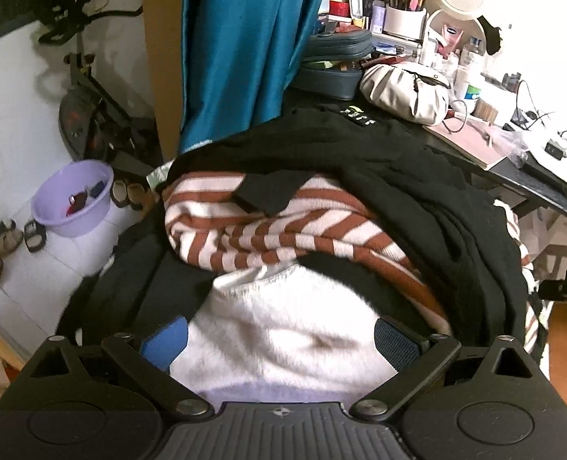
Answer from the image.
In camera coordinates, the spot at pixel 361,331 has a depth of 9.3 inches.
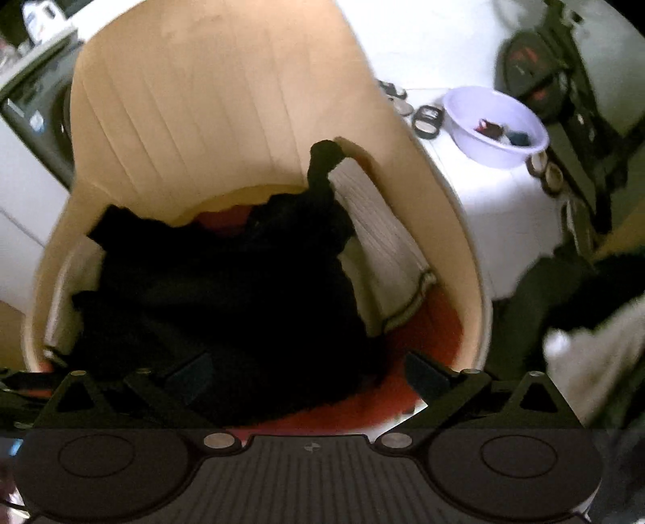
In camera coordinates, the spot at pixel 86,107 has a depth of 12.7 inches.
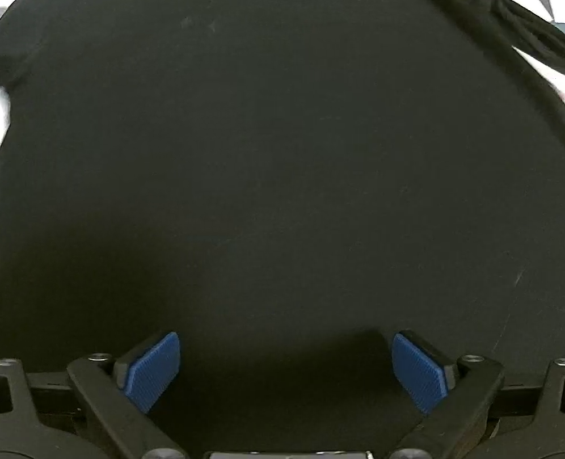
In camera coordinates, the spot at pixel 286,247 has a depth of 7.8 inches.
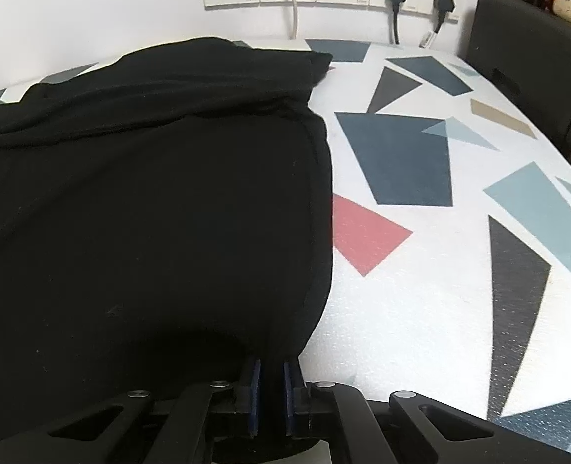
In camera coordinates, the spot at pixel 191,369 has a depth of 6.0 inches.
